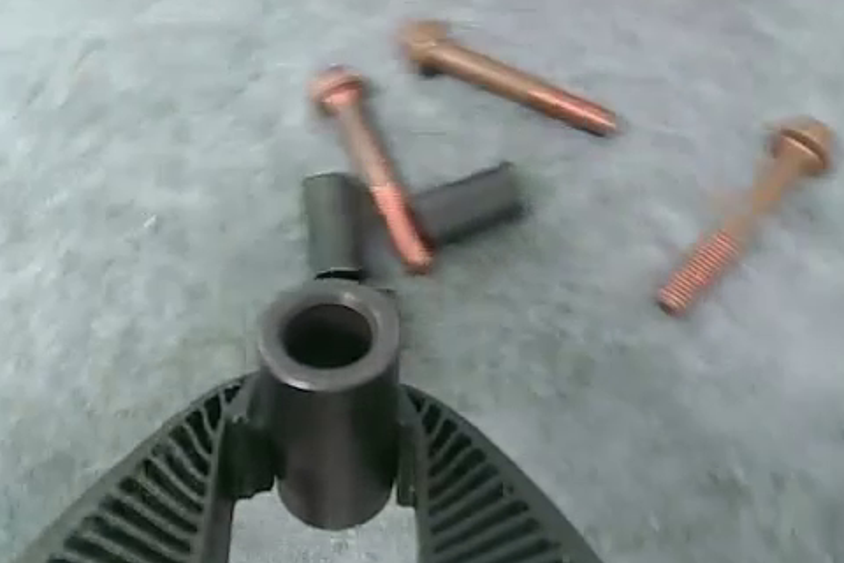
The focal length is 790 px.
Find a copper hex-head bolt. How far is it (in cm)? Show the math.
Pixel: (802, 139)
Edges: (659, 289), (823, 125)
Size in the image = √((823 - 659)² + (289 - 125)²) = 232 px
Real size ≈ 7.1 cm
Depth = focal length × real size / size in the image = 790 × 7.1 / 232 = 24.2 cm
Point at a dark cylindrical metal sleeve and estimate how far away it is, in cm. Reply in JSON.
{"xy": [329, 342], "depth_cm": 10.9}
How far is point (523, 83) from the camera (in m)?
0.266
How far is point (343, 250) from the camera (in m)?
0.244
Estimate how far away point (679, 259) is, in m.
0.249
